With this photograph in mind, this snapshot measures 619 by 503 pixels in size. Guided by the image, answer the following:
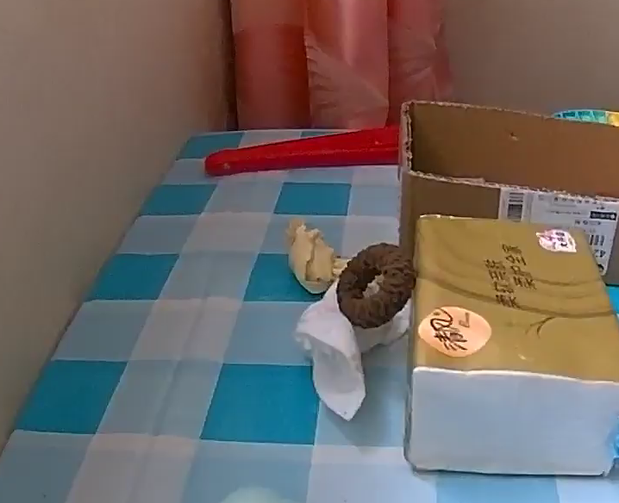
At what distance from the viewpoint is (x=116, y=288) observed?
0.417m

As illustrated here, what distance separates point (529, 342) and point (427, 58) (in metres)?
0.602

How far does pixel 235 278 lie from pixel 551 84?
3.451 ft

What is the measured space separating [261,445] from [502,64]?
1.135m

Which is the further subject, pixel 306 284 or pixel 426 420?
pixel 306 284

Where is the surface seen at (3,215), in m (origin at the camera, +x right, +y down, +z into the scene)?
(-0.162, -0.026, 0.316)

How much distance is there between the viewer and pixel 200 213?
1.648 ft

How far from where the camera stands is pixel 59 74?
0.369 m

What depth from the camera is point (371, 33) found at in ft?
2.152

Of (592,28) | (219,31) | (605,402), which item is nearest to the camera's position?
(605,402)

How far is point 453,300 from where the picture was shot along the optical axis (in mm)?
278

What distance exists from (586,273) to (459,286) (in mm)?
69

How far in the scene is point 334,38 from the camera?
65.9 centimetres

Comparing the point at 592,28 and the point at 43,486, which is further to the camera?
the point at 592,28

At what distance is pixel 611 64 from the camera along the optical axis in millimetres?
1193

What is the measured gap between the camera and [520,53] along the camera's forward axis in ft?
3.997

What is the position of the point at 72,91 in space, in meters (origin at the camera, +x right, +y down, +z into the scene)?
(-0.152, -0.109, 0.390)

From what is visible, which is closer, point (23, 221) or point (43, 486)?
point (43, 486)

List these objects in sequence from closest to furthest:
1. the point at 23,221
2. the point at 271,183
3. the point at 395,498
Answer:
the point at 395,498
the point at 23,221
the point at 271,183

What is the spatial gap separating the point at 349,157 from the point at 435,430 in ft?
1.130

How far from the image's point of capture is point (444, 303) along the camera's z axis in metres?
0.277

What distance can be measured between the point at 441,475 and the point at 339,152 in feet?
1.146

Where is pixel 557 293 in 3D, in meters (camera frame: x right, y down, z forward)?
(0.114, 0.017, 0.282)
